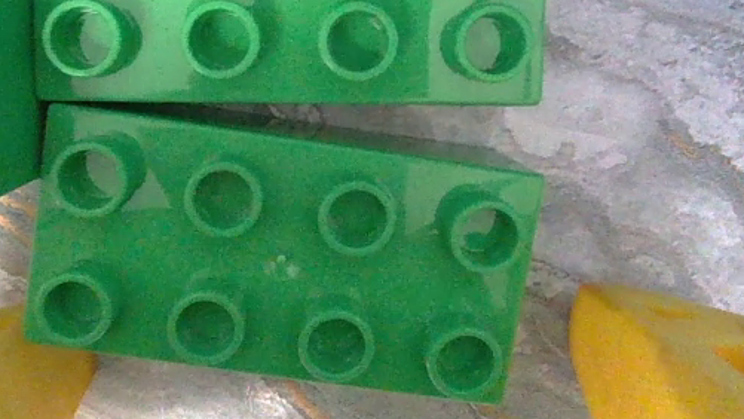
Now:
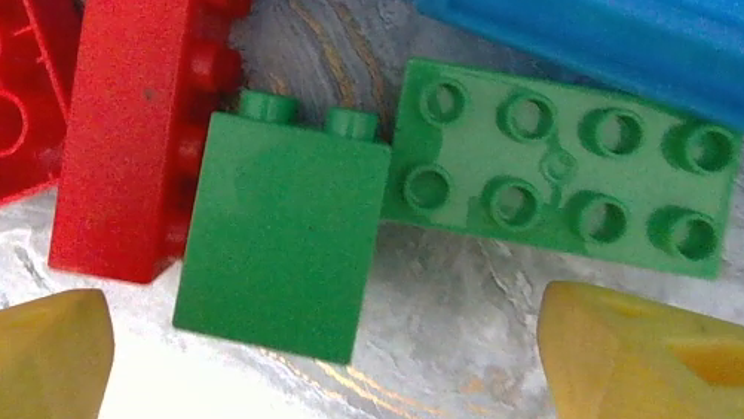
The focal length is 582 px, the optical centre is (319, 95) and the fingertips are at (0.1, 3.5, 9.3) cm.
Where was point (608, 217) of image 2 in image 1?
[364, 30]
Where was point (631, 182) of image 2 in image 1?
out of view
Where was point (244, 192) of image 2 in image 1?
out of view
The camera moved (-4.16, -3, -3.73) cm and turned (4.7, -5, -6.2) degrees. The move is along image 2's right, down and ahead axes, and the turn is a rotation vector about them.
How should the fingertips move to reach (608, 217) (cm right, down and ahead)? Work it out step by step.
Match in image 1: (364, 30)
Lens distortion: small
With the camera's turn undone = (364, 30) rotated by (-4.7, 5, 6.2) degrees = (419, 86)
Disparity in x = 419 - 608 = -189 px
Pixels from centre = 419 - 319 = 100 px
Depth = (focal length * move right - pixels from centre * move ahead) / disparity = (582 * (-4.16) - 100 * (-3.73)) / (-189) = (-2421.12 - (-373)) / (-189) = -2048.12 / (-189) = 10.8 cm
Right of the camera = (x - centre x) * depth / focal length = (608 - 319) * 10.8 / 582 = 5.4 cm
Down from the camera = (y - centre y) * depth / focal length = (217 - 95) * 10.8 / 582 = 2.3 cm
From the fingertips = (right, down, depth) - fingertips = (5.4, 2.3, 10.8) - (0.1, 3.5, 9.3) = (5.3, -1.2, 1.5) cm
Between the fingers? no
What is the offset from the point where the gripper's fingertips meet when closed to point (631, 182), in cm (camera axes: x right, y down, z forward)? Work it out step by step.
Match in image 1: out of view, so can't triangulate
Estimated depth ≈ 10.7 cm
Right of the camera = (x - centre x) * depth / focal length = (631 - 319) * 10.7 / 582 = 5.7 cm
Down from the camera = (y - centre y) * depth / focal length = (182 - 95) * 10.7 / 582 = 1.6 cm
From the fingertips = (right, down, depth) - fingertips = (5.7, 1.6, 10.7) - (0.1, 3.5, 9.3) = (5.6, -1.9, 1.4) cm
Between the fingers? no
